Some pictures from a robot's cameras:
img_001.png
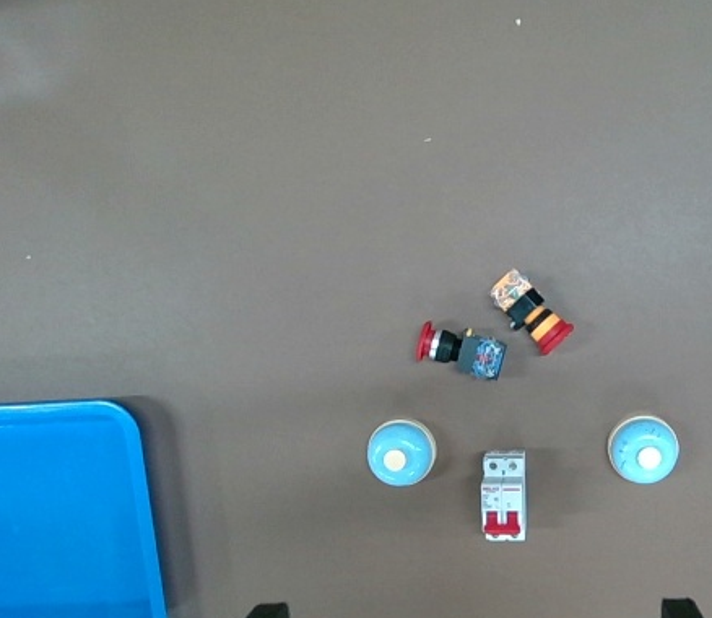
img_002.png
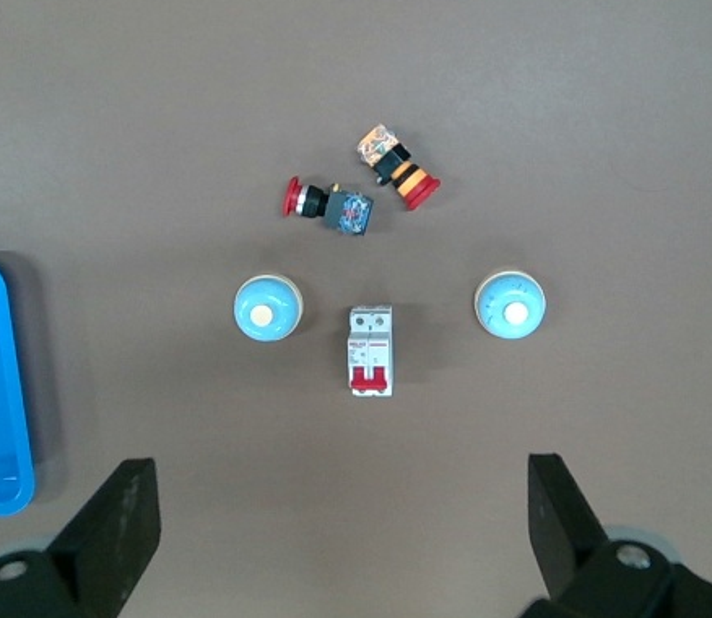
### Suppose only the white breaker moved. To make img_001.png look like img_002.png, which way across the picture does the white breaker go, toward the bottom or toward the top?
Toward the top.

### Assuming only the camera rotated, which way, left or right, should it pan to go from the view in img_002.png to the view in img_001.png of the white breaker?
Left.

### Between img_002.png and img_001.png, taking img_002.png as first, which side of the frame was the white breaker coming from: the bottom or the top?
The top.

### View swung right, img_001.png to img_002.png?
Yes.

